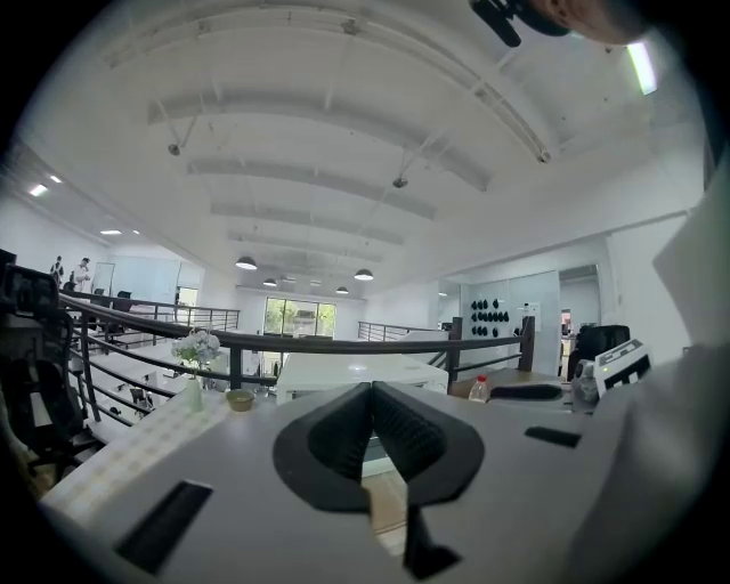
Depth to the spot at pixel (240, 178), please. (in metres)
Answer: 2.60 m
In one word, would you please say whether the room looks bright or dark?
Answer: Bright
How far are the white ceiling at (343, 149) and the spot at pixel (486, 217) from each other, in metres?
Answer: 2.61 m
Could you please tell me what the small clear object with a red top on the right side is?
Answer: It is a clear plastic bottle with a red cap.
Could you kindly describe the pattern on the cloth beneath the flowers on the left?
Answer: Pale yellow and white checks
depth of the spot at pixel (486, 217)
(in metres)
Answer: 2.48 m
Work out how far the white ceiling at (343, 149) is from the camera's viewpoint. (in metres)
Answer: 2.23 m
